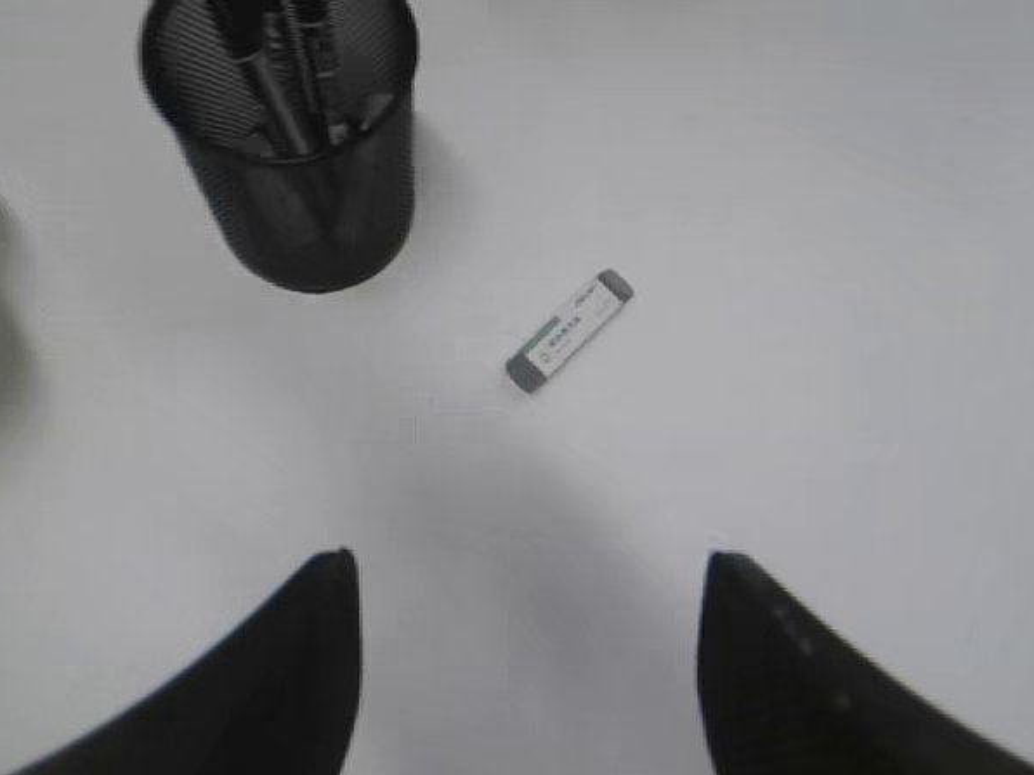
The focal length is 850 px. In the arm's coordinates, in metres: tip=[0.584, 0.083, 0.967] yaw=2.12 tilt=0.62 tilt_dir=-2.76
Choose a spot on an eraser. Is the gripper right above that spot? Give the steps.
Eraser: at (592, 307)
Spot straight below the gripper: (462, 611)
Gap right in the image ≈ 0.046 m
Gap up in the image ≈ 0.110 m
Image right, in the arm's axes = (cos(yaw), sin(yaw)) = (cos(2.12), sin(2.12)) = (-0.522, 0.853)
Image up, in the arm's axes = (-sin(yaw), cos(yaw)) = (-0.853, -0.522)
Move = gap right × image right + gap up × image up = 0.046 × (-0.522, 0.853) + 0.110 × (-0.853, -0.522) = (-0.118, -0.018) m
Target = tip + move = (0.584, 0.083) + (-0.118, -0.018) = (0.466, 0.065) m
Distance to move = √((-0.118)² + (-0.018)²) = 0.119 m
Lined up (within 0.02 m)? 0.119 ≥ 0.02, so no
